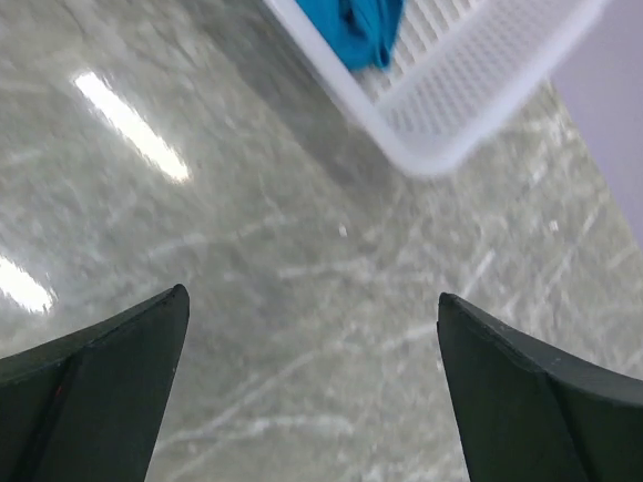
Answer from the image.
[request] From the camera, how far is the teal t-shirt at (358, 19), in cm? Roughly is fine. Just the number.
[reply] 31
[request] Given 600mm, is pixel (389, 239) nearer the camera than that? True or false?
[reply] True
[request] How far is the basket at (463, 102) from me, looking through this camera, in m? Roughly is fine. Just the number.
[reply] 0.31
